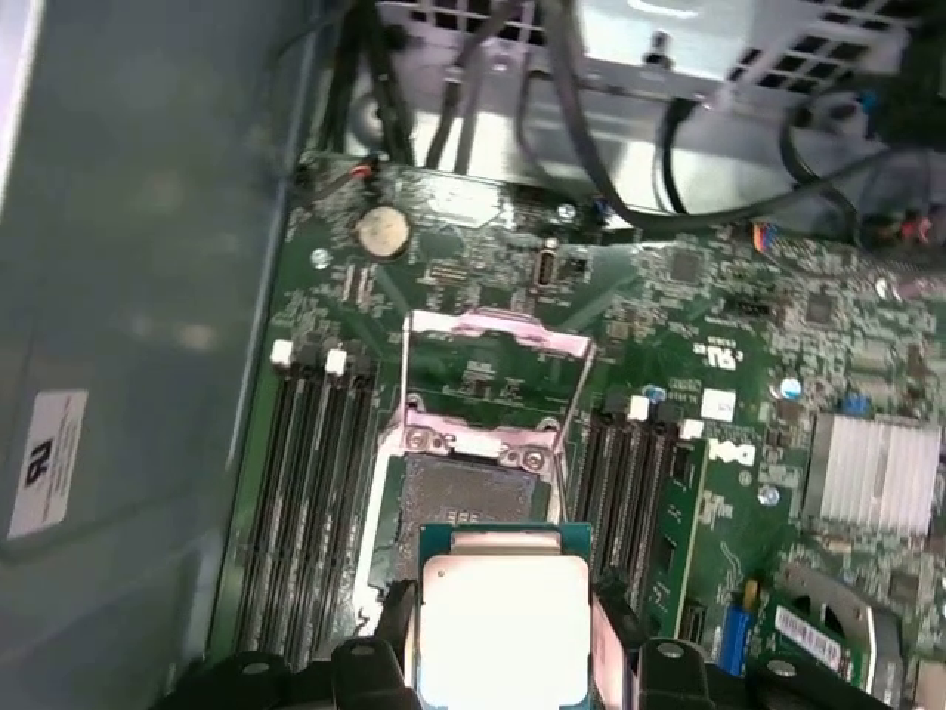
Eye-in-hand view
> If you cut the photo in half but wanted to keep the part of the motherboard at 707,398, which half would you throw away, right or left?
(1) right
(2) left
2
> If a marble started at the motherboard at 707,398 and rolled straight toward the left edge of the photo, would it cross the photo's centre line?
(1) no
(2) yes
2
> Dragging the silver heatsink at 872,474 to the left in the image: toward the centre or away from the centre?
(1) toward the centre
(2) away from the centre
1
> After flipping this image so left swaps with right, is the silver heatsink on the left or right?
(1) left
(2) right
1
